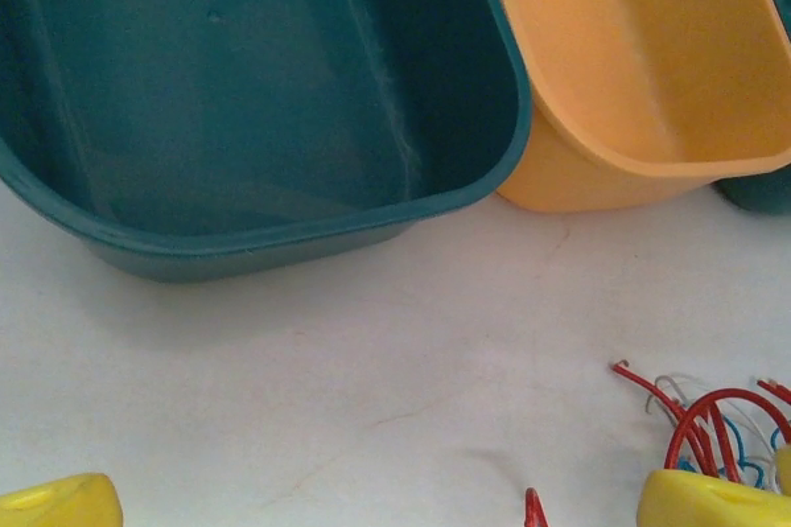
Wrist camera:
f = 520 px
In order to be centred horizontally, the teal bin at pixel (211,134) would have to be shifted to the right.
For the orange bin at pixel (663,85) to line up with the gripper, a person would need to move it in this view to the left.
Compared with the orange bin at pixel (663,85), the teal bin at pixel (211,134) is, in distance from the camera, closer.
